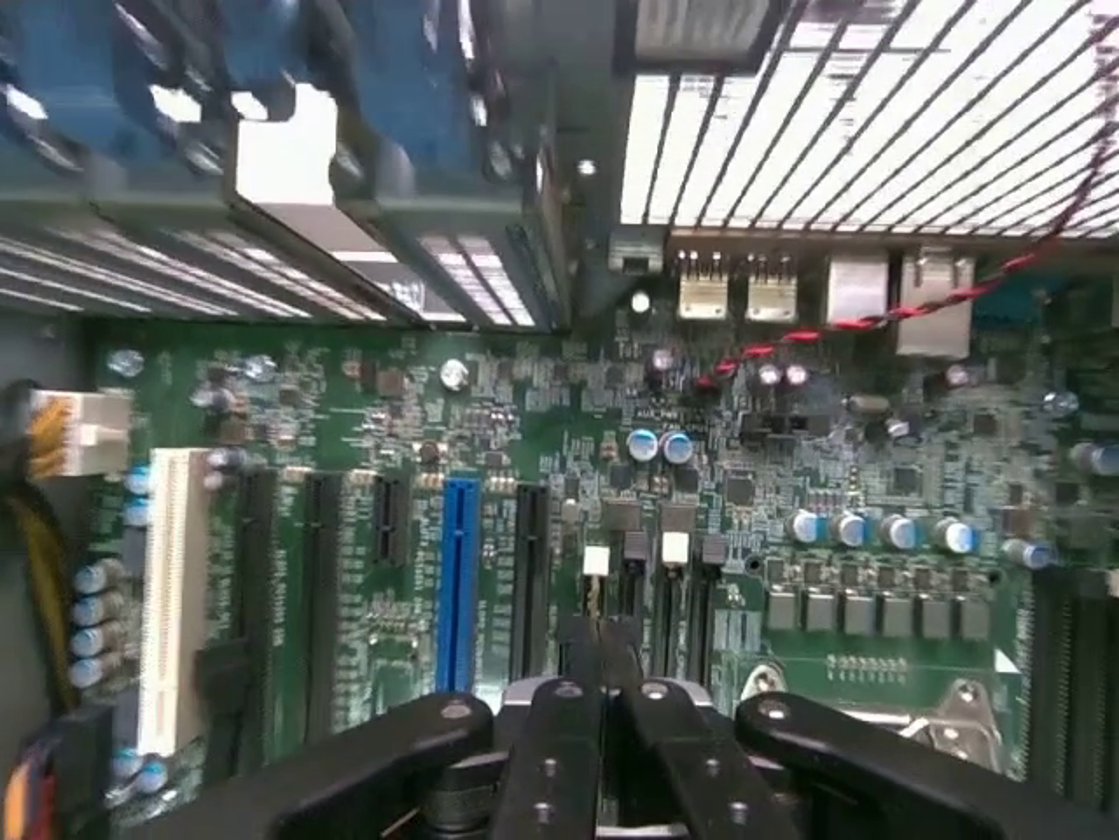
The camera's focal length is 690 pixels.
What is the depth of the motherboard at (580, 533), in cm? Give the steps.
True size ≈ 28.1 cm
Edge pixels: (94, 526), (1052, 541)
Size in the image = √((1052 - 94)² + (541 - 526)²) = 958 px
Depth = focal length × true size / size in the image = 690 × 28.1 / 958 = 20.2 cm
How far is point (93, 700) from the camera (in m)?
0.207
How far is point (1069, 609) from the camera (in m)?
0.190
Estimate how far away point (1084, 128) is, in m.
0.102
